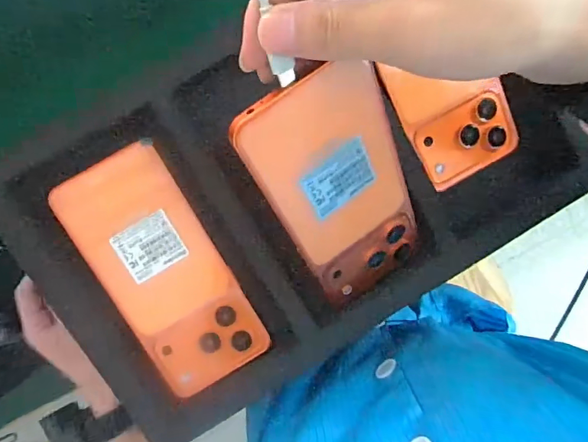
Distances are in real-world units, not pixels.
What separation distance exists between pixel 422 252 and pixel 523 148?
0.350ft

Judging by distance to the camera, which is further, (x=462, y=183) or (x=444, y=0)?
(x=462, y=183)

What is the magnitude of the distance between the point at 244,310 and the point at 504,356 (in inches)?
8.69

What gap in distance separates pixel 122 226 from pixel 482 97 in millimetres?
258

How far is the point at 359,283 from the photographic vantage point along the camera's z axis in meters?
0.304

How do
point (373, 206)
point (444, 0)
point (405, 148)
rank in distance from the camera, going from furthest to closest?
1. point (405, 148)
2. point (373, 206)
3. point (444, 0)

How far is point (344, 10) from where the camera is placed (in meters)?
0.173

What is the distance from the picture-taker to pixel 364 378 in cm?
35.5

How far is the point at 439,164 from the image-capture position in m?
0.317

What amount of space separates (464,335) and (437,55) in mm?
308

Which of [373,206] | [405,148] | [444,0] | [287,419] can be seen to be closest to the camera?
[444,0]

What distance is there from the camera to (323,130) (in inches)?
9.01

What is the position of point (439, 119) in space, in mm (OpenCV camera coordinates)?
(100, -68, 313)

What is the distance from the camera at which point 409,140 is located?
30.9 centimetres

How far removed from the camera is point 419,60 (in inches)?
7.08

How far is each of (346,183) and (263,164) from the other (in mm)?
55

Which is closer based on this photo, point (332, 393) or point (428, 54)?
point (428, 54)

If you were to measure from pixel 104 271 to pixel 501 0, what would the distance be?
0.846 feet

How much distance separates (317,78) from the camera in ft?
0.692

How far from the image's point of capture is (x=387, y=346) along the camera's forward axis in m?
0.394

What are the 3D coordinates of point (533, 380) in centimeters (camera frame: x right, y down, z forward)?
(17.0, 11.3, 30.8)

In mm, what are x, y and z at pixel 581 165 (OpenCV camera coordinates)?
(207, -39, 326)

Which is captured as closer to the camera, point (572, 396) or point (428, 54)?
point (428, 54)
